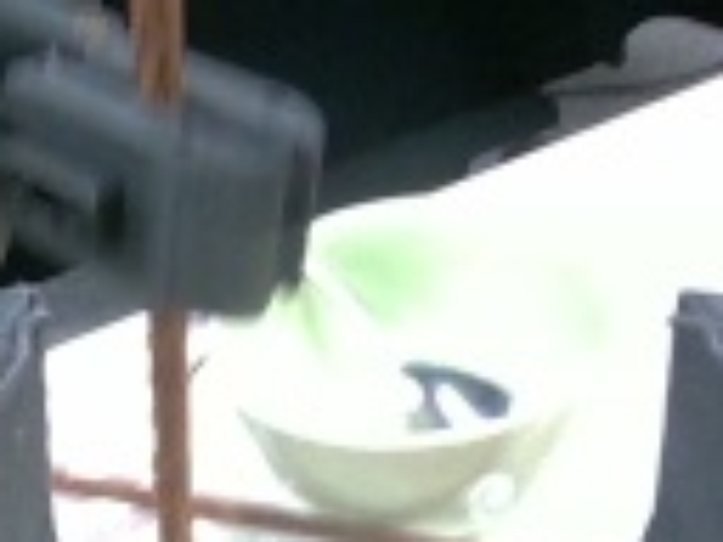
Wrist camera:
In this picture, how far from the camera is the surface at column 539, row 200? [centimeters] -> 54.5 cm
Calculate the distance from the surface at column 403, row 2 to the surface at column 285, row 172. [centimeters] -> 143.0 cm
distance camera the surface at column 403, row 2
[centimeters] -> 153.8 cm
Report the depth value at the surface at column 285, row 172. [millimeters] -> 146 mm
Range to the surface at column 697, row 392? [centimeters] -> 9.4 cm
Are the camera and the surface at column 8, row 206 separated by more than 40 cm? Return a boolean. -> false
